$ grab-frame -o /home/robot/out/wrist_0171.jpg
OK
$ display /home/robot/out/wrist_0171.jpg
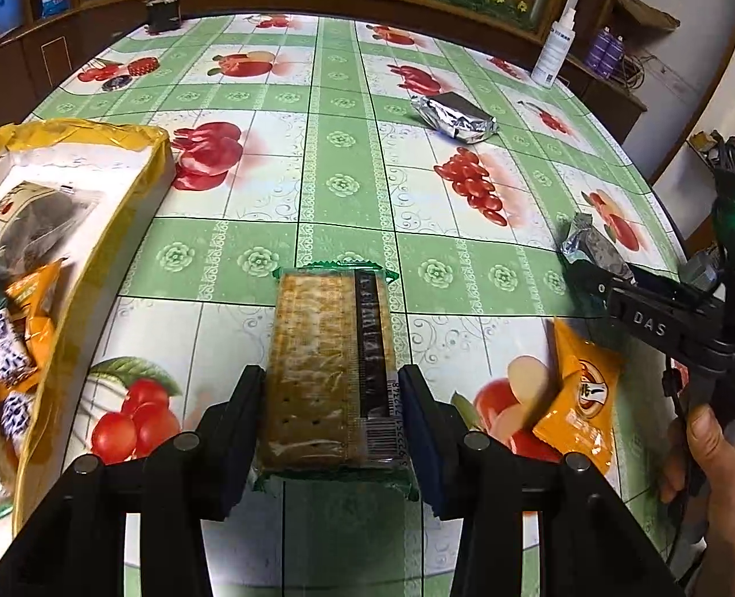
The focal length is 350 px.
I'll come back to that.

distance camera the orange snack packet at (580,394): 17.0 cm
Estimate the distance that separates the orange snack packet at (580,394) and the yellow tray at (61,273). 30.8 cm
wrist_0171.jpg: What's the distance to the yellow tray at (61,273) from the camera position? 15.0 cm
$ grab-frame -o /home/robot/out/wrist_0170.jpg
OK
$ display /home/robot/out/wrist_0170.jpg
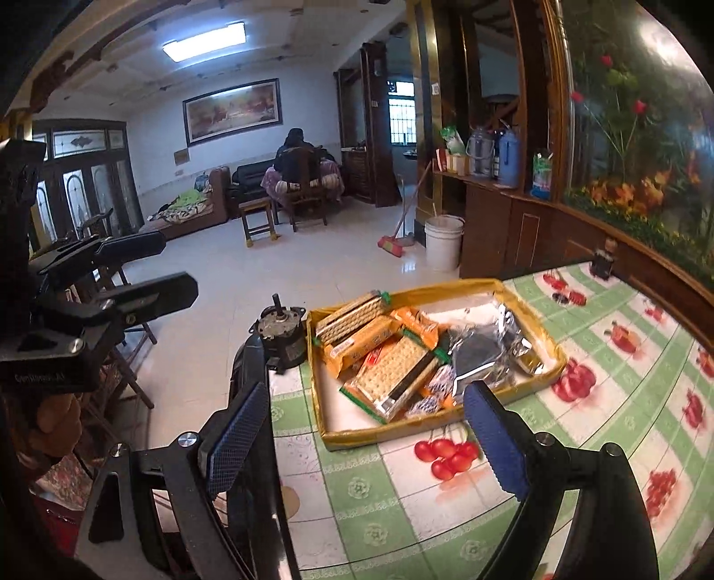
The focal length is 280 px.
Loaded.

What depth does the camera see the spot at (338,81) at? 374.8 cm
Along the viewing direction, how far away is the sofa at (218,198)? 363.5 cm
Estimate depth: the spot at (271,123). 391.9 cm
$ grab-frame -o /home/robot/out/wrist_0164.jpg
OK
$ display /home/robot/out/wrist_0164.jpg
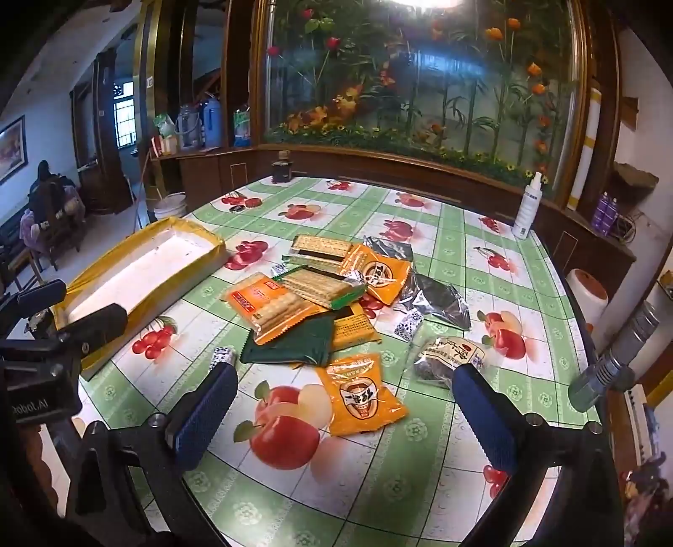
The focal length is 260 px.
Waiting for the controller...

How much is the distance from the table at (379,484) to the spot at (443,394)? 10.8 cm
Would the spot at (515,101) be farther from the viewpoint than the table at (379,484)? yes
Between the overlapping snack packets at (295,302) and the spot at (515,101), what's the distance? 144.2 cm
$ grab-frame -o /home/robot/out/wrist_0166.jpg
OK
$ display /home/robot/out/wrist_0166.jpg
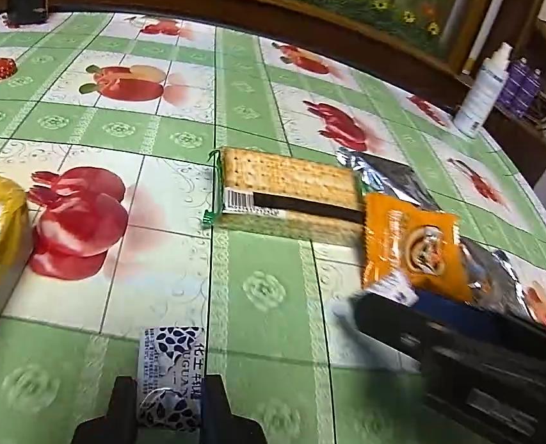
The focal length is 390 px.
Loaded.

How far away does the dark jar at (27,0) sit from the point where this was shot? 37.9 cm
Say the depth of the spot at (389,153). 38.8 cm
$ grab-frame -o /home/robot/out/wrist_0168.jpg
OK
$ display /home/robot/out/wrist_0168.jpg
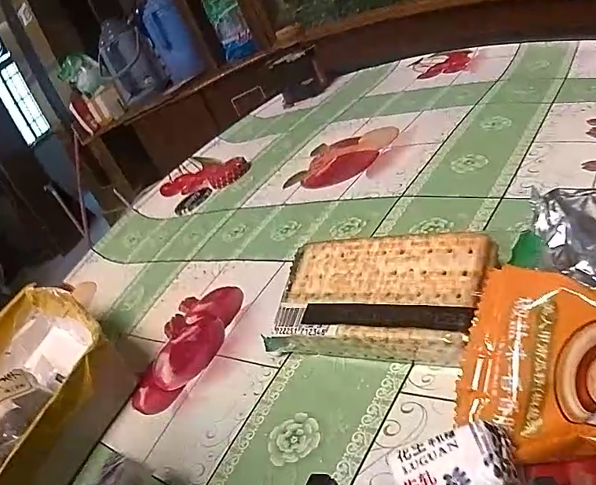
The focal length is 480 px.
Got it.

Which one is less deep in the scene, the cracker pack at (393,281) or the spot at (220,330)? the cracker pack at (393,281)
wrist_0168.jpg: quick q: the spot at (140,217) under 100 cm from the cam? yes
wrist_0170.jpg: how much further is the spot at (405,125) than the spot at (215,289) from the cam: 258.2 cm
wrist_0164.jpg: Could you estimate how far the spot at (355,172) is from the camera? 127.6 cm
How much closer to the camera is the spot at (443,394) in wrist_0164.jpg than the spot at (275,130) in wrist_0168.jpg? 27.7 cm
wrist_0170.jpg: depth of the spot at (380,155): 341.1 cm
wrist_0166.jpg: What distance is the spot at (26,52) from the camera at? 32.9 cm
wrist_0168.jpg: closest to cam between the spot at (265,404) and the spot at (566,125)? the spot at (265,404)
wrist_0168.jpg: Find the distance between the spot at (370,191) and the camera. 30.0 cm
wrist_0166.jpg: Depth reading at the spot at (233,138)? 29.7 cm
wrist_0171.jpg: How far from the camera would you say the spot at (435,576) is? 12.1 cm
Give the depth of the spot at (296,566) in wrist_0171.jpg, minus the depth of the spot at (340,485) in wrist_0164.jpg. -4.6 cm
